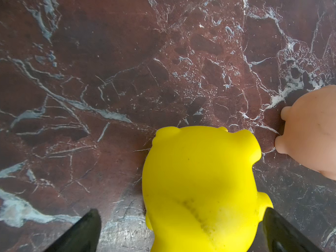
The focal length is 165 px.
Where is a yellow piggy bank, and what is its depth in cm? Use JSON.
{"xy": [200, 178], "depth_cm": 11.8}
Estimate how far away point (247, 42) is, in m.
0.26
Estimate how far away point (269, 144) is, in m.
0.27
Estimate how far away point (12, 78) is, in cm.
14.8
